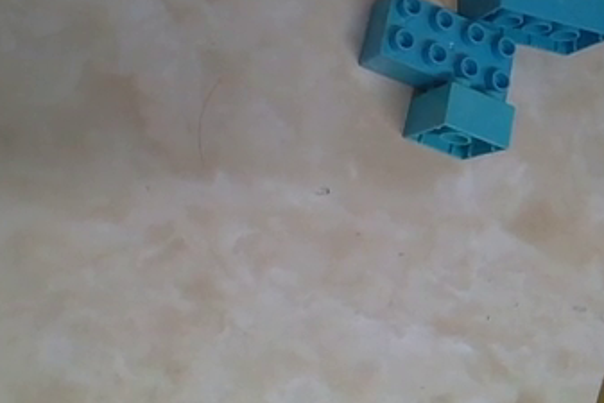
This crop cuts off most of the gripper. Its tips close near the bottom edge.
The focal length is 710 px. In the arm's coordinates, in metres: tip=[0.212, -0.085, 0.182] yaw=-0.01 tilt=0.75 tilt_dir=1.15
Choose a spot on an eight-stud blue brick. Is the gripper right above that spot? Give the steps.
Eight-stud blue brick: at (423, 45)
Spot straight below the gripper: (86, 331)
Error right in the image ≈ 0.131 m
Error up in the image ≈ 0.116 m
Image right, in the arm's axes = (cos(yaw), sin(yaw)) = (cos(-0.01), sin(-0.01)) = (1.000, -0.010)
Image up, in the arm's axes = (-sin(yaw), cos(yaw)) = (0.010, 1.000)
Move = error right × image right + error up × image up = 0.131 × (1.000, -0.010) + 0.116 × (0.010, 1.000) = (0.132, 0.115) m
New position = tip + move = (0.212, -0.085) + (0.132, 0.115) = (0.344, 0.030) m
Distance to move = √(0.132² + 0.115²) = 0.175 m
Lined up (within 0.02 m)? 0.175 ≥ 0.02, so no
